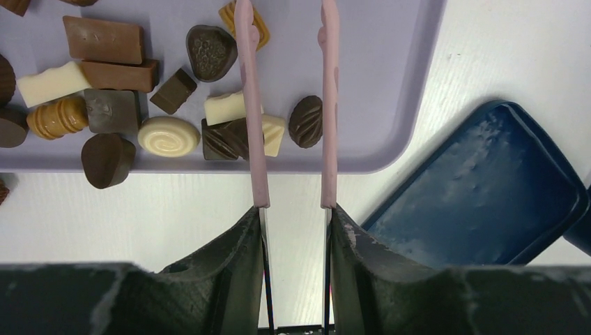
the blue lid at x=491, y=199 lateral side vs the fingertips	Right.
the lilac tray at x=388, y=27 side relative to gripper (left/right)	Right.
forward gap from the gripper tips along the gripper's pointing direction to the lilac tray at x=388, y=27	4.7 inches.
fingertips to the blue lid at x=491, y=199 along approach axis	3.0 inches.
